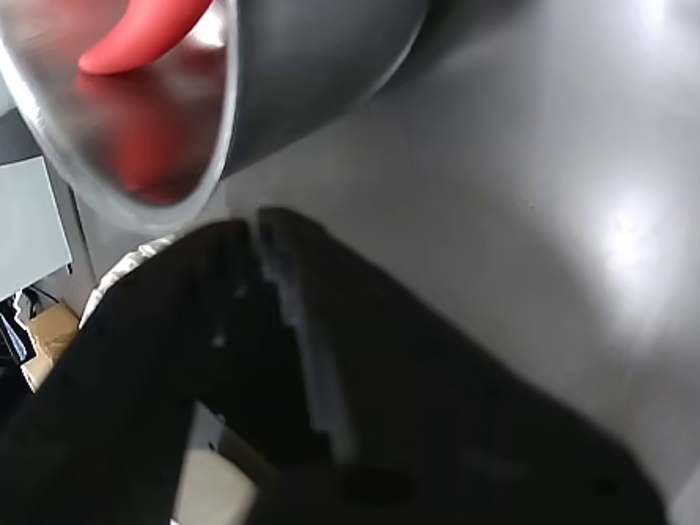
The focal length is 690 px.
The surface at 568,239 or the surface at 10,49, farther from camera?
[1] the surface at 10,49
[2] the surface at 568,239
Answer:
1
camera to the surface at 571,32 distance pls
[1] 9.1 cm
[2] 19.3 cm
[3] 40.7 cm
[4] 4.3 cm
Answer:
2
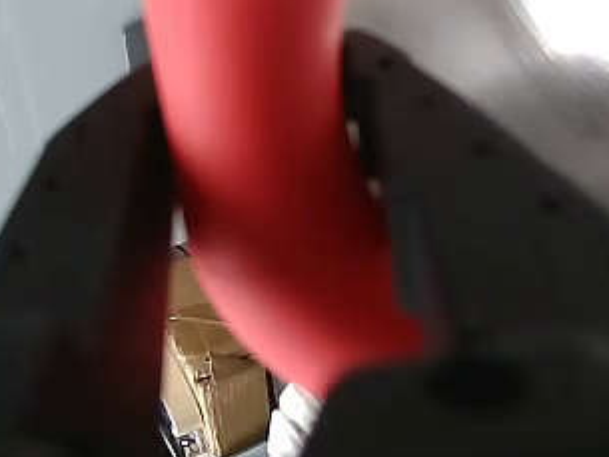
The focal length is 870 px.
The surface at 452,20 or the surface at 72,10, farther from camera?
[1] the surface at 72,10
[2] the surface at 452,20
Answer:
1
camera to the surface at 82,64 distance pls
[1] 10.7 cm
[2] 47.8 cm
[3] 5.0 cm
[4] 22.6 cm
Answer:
2
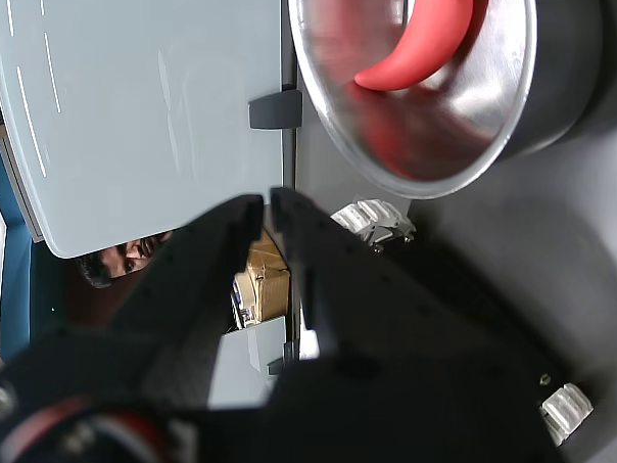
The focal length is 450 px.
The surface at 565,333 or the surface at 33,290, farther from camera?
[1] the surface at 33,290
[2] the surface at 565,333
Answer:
1
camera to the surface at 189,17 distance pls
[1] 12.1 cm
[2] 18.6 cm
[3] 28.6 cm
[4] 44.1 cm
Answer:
4
